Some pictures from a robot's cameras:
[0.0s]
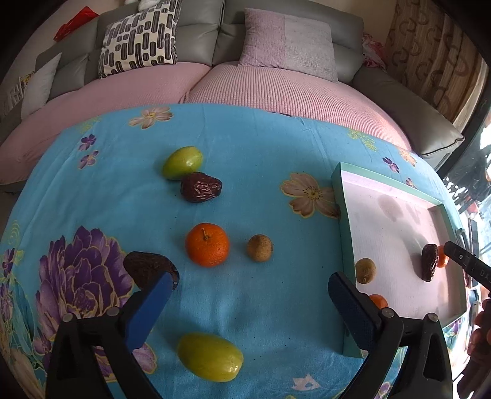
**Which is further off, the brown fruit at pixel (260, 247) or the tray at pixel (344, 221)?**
Farther: the tray

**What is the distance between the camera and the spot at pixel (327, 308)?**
Roughly 0.155 meters.

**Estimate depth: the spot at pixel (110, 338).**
Looks like 0.046 meters.

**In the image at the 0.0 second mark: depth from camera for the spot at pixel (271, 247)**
Depth: 0.167 meters.

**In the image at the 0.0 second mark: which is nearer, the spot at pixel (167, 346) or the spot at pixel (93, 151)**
Should be the spot at pixel (167, 346).

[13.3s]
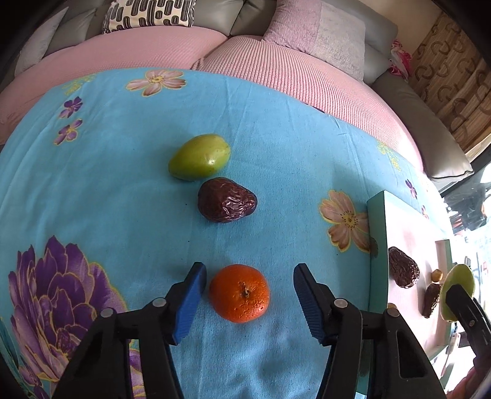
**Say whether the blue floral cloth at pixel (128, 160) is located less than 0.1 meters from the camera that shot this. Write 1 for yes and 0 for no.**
0

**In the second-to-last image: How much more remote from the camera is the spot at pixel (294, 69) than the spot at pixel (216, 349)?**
Looks like 0.428 meters.

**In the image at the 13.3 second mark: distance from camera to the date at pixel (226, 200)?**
Its depth is about 0.129 meters.

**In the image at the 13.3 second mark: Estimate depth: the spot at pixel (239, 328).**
The spot at pixel (239, 328) sits about 0.117 meters away.

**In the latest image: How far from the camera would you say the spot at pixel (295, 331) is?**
I'd estimate 0.125 meters.

